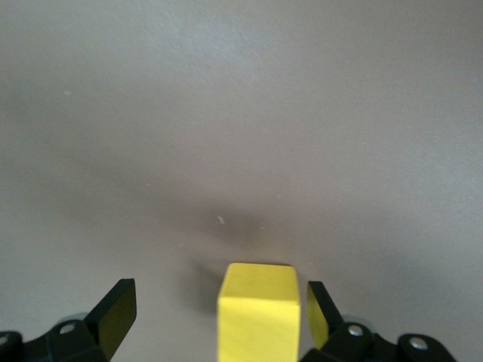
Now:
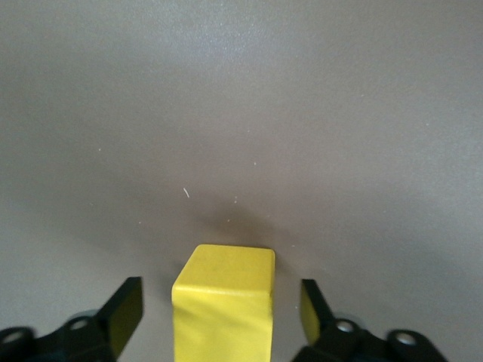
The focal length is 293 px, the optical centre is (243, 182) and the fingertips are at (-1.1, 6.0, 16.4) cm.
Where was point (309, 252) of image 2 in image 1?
[323, 268]
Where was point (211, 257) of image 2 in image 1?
[244, 273]
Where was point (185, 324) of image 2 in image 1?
[228, 329]
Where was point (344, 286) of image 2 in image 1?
[353, 295]
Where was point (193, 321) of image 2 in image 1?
[235, 327]
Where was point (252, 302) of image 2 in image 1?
[282, 310]
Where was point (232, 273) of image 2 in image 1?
[264, 286]
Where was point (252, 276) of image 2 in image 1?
[280, 289]
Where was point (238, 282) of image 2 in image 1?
[270, 294]
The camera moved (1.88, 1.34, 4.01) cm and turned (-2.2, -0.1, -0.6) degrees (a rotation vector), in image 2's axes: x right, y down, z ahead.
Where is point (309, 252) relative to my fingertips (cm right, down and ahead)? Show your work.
Same point in image 1: (323, 268)
Lens distortion: small
Corrected for the turn = (323, 268) rotated by (2.2, 0.1, 0.6) degrees = (322, 257)
Shift in x = 322 - 309 = 13 px
Pixels from centre = 322 - 243 = 79 px
Depth = (focal length × move right - pixels from centre × move ahead) / shift = (293 × 1.88 - 79 × 4.01) / 13 = (550.84 - 316.79) / 13 = 234.05 / 13 = 18.0 cm
Right of the camera = (x - centre x) × depth / focal length = (309 - 243) × 18.0 / 293 = 4.1 cm
Down from the camera = (y - centre y) × depth / focal length = (252 - 182) × 18.0 / 293 = 4.3 cm
Offset = (right, down, depth) - fingertips = (4.1, 4.3, 18.0) - (-1.1, 6.0, 16.4) = (5.2, -1.7, 1.6) cm
Is that point where the fingertips would close? no
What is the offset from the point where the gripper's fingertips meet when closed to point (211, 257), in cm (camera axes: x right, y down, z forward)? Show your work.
Same point in image 1: (244, 273)
Lens distortion: small
Corrected for the turn = (244, 273) rotated by (2.2, 0.1, 0.6) degrees = (244, 261)
Shift in x = 244 - 211 = 33 px
Pixels from centre = 244 - 243 = 1 px
Depth = (focal length × move right - pixels from centre × move ahead) / shift = (293 × 1.88 - 1 × 4.01) / 33 = (550.84 - 4.01) / 33 = 546.83 / 33 = 16.6 cm
Right of the camera = (x - centre x) × depth / focal length = (211 - 243) × 16.6 / 293 = -1.8 cm
Down from the camera = (y - centre y) × depth / focal length = (257 - 182) × 16.6 / 293 = 4.2 cm
Offset = (right, down, depth) - fingertips = (-1.8, 4.2, 16.6) - (-1.1, 6.0, 16.4) = (-0.7, -1.8, 0.2) cm
Is that point where the fingertips would close? maybe
